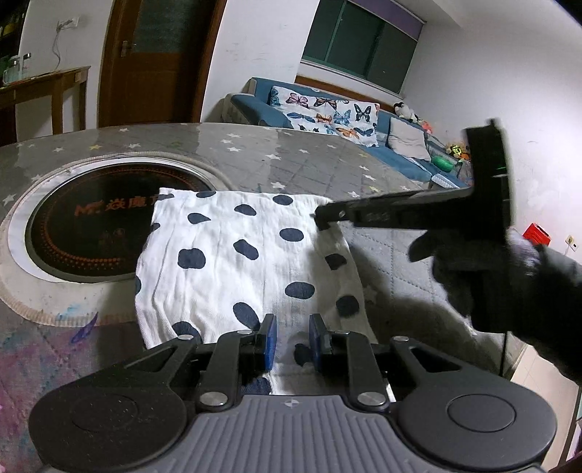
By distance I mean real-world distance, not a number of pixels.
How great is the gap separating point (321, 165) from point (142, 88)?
6.972 feet

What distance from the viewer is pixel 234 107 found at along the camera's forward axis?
168.0 cm

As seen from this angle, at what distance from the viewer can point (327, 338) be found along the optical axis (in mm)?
109

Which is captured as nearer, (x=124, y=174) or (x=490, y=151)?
(x=490, y=151)

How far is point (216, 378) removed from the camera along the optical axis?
0.221 ft

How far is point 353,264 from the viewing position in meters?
0.224

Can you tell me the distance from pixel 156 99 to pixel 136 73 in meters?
0.315

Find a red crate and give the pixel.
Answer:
(537,234)

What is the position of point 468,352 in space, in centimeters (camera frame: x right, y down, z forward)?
(17.4, 9.5, 21.5)

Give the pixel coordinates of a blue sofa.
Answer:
(393, 159)

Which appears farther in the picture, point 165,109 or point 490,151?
point 165,109

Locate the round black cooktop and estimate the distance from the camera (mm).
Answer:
[91, 226], 215 mm

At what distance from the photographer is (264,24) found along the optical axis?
1570 mm

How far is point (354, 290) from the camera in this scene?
201 millimetres

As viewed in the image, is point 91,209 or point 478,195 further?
point 91,209

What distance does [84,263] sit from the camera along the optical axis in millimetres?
181

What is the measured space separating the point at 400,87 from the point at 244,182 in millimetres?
4073

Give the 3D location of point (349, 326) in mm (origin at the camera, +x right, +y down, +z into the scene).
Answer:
(38, 48, 178)

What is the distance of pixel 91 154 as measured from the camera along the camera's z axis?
0.324 m

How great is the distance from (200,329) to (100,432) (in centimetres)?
9.1

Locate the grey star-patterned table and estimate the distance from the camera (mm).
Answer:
(276, 160), 445 mm
